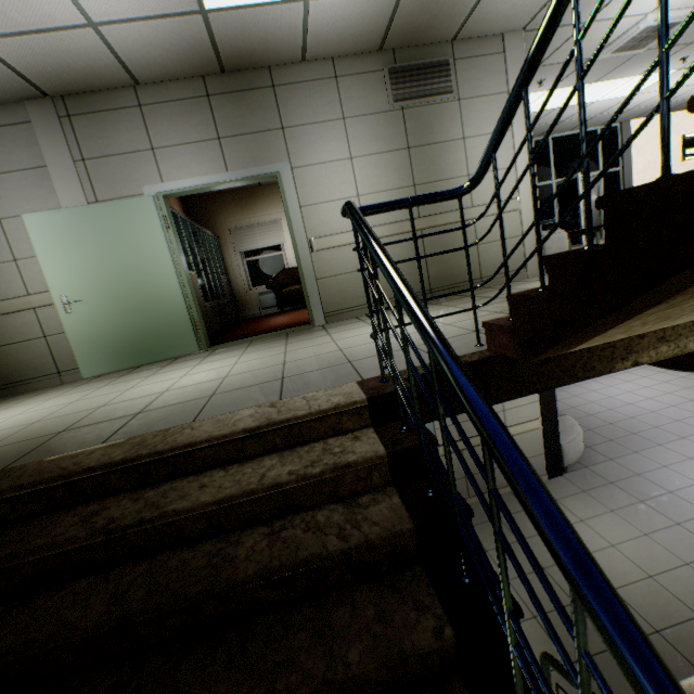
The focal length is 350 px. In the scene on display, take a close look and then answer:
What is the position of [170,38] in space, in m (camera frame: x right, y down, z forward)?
(-1.80, -3.14, 3.54)

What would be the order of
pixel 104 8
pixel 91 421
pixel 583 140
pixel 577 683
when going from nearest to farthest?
1. pixel 577 683
2. pixel 583 140
3. pixel 91 421
4. pixel 104 8

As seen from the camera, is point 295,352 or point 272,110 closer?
point 295,352

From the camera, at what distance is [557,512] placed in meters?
0.65

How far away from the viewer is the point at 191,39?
361 centimetres

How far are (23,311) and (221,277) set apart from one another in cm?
414

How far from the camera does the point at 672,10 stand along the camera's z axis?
4.98m

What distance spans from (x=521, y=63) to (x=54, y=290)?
22.2 feet

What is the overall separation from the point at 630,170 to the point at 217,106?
40.3ft

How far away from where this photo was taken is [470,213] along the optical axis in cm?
499

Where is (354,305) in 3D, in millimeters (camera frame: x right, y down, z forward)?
(102, -603, 5016)

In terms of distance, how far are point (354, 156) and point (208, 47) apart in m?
1.96

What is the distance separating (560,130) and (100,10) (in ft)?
36.5

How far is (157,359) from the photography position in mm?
4594

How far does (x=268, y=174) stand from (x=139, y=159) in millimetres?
1562

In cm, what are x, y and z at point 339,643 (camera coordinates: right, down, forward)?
(-2, 97, 113)

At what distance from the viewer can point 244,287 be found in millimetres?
9516

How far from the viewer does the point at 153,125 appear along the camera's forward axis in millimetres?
4258

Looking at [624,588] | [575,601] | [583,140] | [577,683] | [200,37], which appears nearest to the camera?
[575,601]

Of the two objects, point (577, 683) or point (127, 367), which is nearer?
point (577, 683)

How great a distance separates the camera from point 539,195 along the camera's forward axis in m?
10.4

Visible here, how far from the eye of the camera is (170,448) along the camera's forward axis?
5.48 feet

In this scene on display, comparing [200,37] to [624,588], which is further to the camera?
[624,588]
